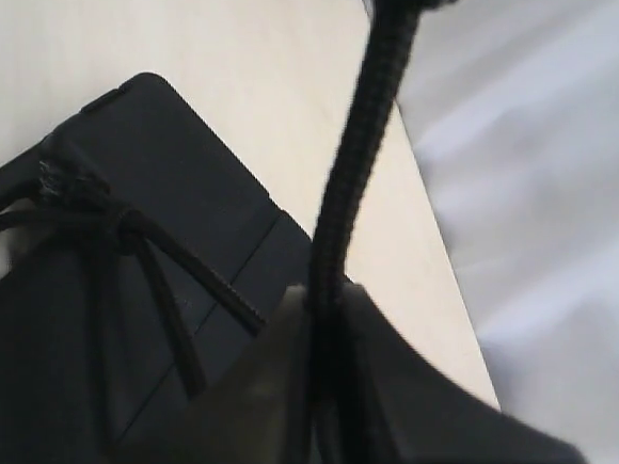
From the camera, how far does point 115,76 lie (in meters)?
0.341

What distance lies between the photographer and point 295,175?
42.3cm

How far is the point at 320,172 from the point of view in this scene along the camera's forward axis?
0.445 metres

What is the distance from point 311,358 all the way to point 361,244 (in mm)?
352

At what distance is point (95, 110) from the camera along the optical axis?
0.259 metres

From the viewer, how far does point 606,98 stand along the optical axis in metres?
0.429

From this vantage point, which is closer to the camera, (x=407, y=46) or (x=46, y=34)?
(x=407, y=46)

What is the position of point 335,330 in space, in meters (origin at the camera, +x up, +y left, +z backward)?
(-0.019, -0.005, -0.106)

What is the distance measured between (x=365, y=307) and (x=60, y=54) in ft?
0.978

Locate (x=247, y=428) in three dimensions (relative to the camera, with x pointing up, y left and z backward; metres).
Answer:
(-0.023, 0.007, -0.063)

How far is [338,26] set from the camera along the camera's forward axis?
21.57 inches

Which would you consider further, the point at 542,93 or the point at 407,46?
the point at 542,93

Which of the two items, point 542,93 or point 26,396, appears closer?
point 26,396

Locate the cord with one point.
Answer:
(363, 159)

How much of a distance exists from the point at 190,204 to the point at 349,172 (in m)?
0.193

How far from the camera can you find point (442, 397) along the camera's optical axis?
0.071 m

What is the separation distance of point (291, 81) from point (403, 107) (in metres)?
0.156

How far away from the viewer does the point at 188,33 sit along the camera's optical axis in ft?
1.306
